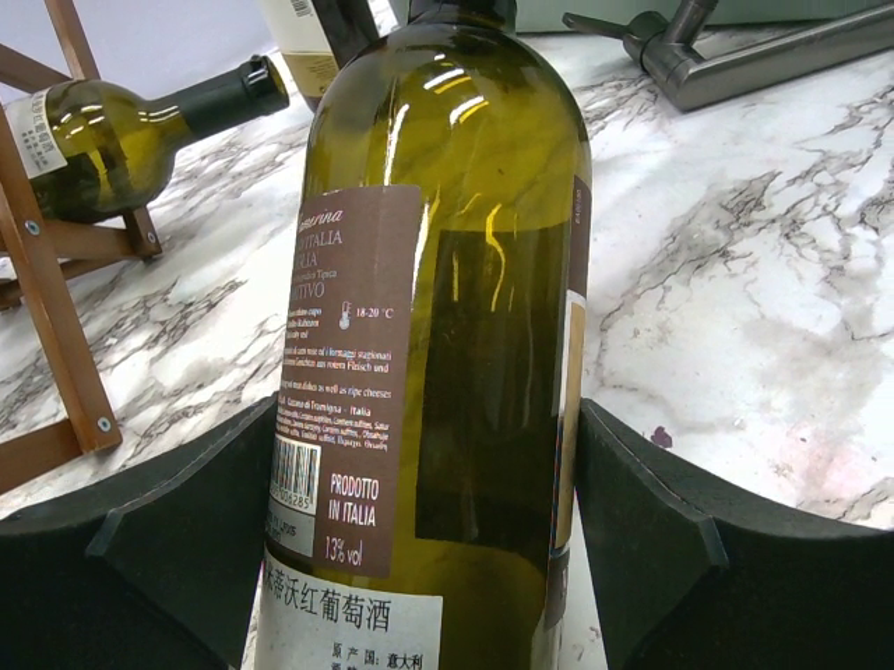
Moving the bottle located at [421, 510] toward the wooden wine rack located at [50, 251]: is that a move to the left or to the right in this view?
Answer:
left
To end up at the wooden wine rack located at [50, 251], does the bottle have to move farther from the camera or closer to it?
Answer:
farther
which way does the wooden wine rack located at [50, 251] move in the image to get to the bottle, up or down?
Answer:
down
